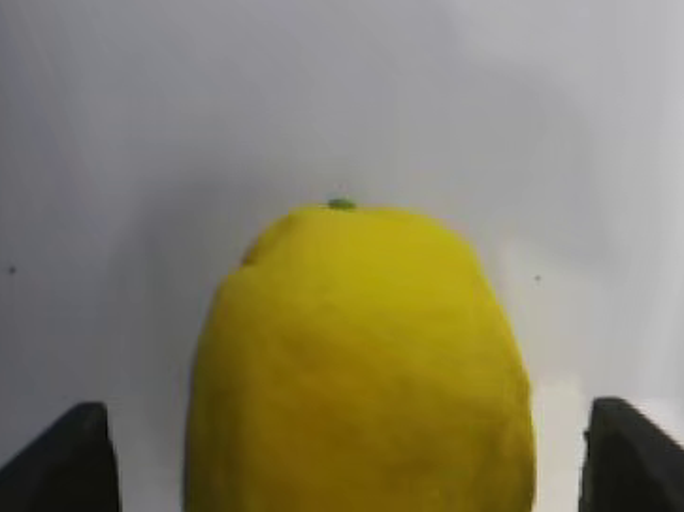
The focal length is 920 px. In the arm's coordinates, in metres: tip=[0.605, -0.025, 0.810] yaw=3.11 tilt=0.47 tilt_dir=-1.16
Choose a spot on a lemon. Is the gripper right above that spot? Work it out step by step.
Lemon: pixel (358, 456)
Where the gripper would land: (344, 465)
Offset right in the image ≈ 0.004 m
Offset up in the image ≈ 0.004 m
Image right, in the arm's axes = (cos(yaw), sin(yaw)) = (cos(3.11), sin(3.11)) = (-1.000, 0.032)
Image up, in the arm's axes = (-sin(yaw), cos(yaw)) = (-0.032, -1.000)
Move = offset right * image right + offset up * image up = 0.004 * (-1.000, 0.032) + 0.004 * (-0.032, -1.000) = (-0.004, -0.004) m
Target = tip + move = (0.605, -0.025) + (-0.004, -0.004) = (0.601, -0.029) m
Length of the move = sqrt((-0.004)^2 + (-0.004)^2) = 0.006 m
Lined up (within 0.02 m)? 0.006 < 0.02, so yes
